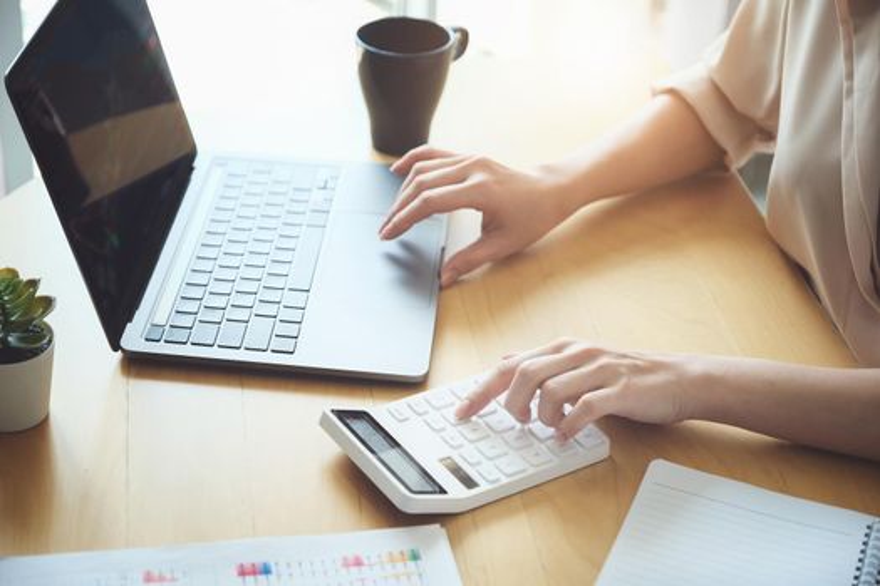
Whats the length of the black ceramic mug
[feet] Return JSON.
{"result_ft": 0.4}

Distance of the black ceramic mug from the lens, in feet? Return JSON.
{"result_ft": 5.0}

